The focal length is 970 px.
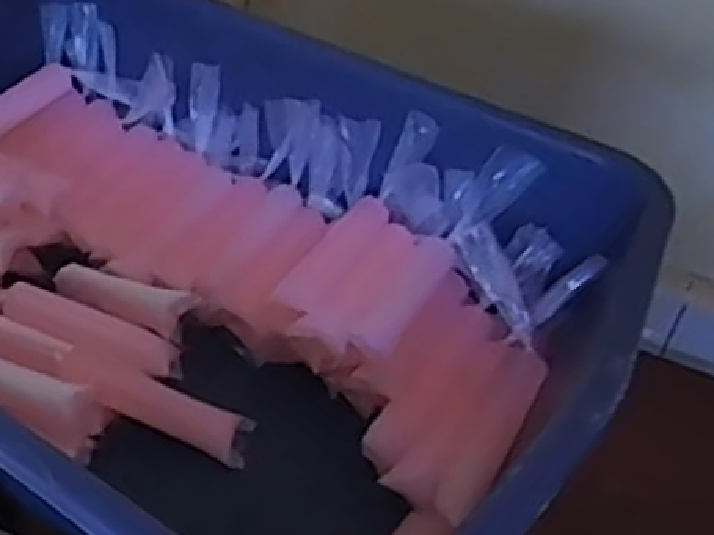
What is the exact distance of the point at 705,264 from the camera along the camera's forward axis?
1153 mm

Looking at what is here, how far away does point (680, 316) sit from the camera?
1.163 m

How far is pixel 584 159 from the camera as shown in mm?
586

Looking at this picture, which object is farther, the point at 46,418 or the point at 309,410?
the point at 309,410

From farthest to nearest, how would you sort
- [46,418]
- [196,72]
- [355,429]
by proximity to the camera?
[196,72], [355,429], [46,418]

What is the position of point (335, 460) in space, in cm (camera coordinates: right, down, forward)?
(-1.4, 11.1, 56.5)

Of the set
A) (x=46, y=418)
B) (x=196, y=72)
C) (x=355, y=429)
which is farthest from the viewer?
(x=196, y=72)

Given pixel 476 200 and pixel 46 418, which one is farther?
pixel 476 200

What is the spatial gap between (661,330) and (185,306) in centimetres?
71.7

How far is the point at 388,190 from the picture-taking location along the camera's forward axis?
63.2cm

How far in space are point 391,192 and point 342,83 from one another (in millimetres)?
76

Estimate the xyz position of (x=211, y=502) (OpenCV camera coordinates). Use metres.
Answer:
(-0.084, 0.135, 0.551)

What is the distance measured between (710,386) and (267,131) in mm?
686

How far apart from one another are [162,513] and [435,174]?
10.23 inches

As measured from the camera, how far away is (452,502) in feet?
1.767

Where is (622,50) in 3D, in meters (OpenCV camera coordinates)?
(0.249, -0.210, 0.998)

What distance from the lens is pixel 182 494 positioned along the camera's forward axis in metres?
0.551

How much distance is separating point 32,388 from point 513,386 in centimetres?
27.1

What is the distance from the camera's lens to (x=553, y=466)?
0.425 meters

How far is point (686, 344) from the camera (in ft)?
3.823

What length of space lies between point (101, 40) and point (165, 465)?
12.87 inches

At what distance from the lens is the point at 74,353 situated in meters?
0.557

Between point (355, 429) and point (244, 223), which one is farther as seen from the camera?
point (244, 223)
